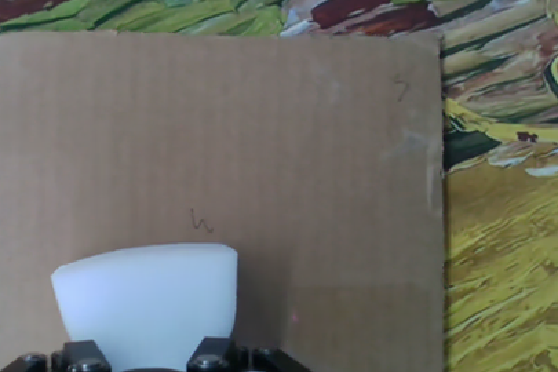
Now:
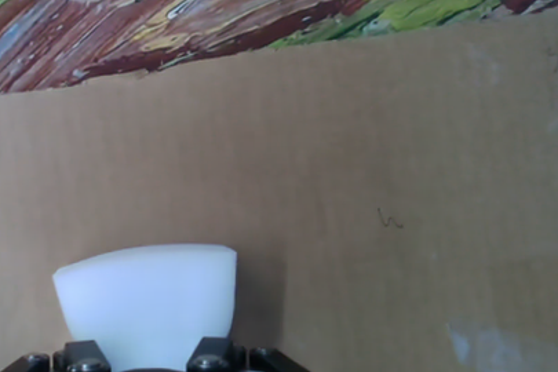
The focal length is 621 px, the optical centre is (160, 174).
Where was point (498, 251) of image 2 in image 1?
[273, 234]
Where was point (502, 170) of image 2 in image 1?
[289, 152]
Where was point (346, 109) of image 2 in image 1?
[138, 74]
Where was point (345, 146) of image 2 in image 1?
[131, 111]
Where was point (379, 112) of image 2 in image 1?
[171, 80]
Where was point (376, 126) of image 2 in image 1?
[166, 94]
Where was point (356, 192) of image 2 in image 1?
[137, 158]
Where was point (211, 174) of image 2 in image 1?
out of view
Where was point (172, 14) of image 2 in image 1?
out of view
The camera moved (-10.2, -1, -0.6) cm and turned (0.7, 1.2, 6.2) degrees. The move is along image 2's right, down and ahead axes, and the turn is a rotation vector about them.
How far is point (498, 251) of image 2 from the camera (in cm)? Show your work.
Match in image 1: (273, 234)
Lens distortion: small
Without the rotation = (273, 234) rotated by (-0.7, -1.2, -6.2) degrees = (266, 230)
Parallax in x = 266 - 498 = -232 px
Pixels from centre = 266 - 160 = 106 px
Depth = (focal length * move right - pixels from centre * move ahead) / parallax = (621 * (-10.2) - 106 * (-0.6)) / (-232) = (-6334.2 - (-63.6)) / (-232) = -6270.6 / (-232) = 27.0 cm
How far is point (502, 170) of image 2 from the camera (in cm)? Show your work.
Match in image 1: (289, 152)
Lens distortion: small
Without the rotation = (289, 152) rotated by (-0.7, -1.2, -6.2) degrees = (273, 147)
Parallax in x = 273 - 502 = -229 px
Pixels from centre = 273 - 160 = 113 px
Depth = (focal length * move right - pixels from centre * move ahead) / parallax = (621 * (-10.2) - 113 * (-0.6)) / (-229) = (-6334.2 - (-67.8)) / (-229) = -6266.4 / (-229) = 27.4 cm
